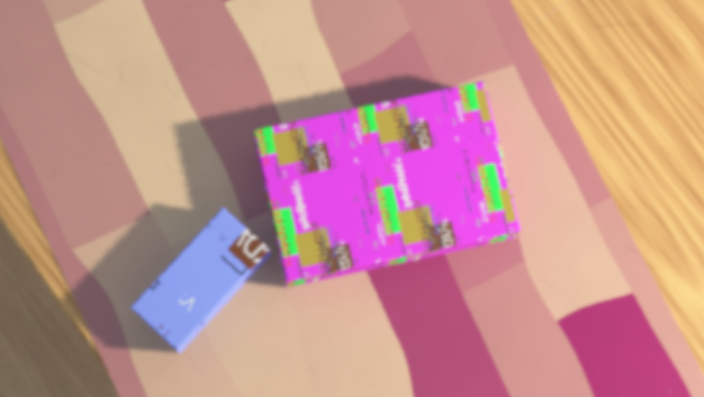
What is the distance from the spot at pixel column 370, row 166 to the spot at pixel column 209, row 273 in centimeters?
10
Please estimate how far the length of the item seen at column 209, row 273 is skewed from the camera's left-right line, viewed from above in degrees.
48
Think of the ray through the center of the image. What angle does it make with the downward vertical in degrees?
11
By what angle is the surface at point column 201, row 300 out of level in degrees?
1
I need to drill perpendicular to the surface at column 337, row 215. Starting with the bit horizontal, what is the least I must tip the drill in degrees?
90
